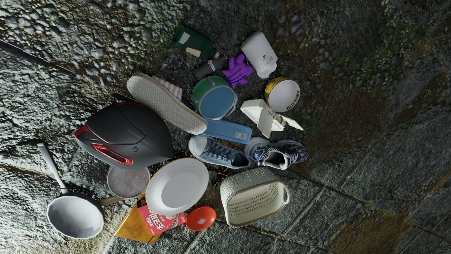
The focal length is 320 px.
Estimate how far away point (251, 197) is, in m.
1.132
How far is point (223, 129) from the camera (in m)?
1.060
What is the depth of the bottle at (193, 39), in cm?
88.7
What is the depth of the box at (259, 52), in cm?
97.1
